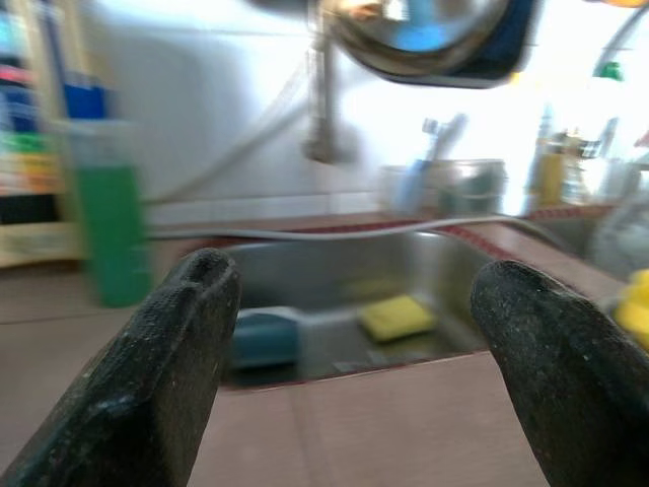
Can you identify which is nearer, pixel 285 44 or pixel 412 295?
pixel 285 44

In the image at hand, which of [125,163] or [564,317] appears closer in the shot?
[564,317]

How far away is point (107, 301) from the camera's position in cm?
38.8

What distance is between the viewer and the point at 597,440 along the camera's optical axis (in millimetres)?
62

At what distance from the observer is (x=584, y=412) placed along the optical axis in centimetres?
6.4

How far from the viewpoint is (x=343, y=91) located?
0.636 m

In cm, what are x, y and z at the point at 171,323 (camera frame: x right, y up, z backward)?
(-2.6, -1.4, -6.7)

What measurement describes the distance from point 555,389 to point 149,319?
0.070 meters

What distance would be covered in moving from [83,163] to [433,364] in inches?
12.98

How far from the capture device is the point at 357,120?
0.658 metres

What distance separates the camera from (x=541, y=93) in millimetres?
636

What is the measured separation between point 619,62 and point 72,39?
87.5 cm

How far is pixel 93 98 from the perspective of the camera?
1.122 ft

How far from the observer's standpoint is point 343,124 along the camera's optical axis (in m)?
0.654

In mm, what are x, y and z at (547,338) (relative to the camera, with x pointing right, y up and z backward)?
(39, -18, -73)

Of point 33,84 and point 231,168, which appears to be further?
point 231,168

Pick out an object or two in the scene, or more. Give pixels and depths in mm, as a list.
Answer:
- sponge (394, 316): 635 mm

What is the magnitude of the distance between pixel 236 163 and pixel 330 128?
0.515 ft
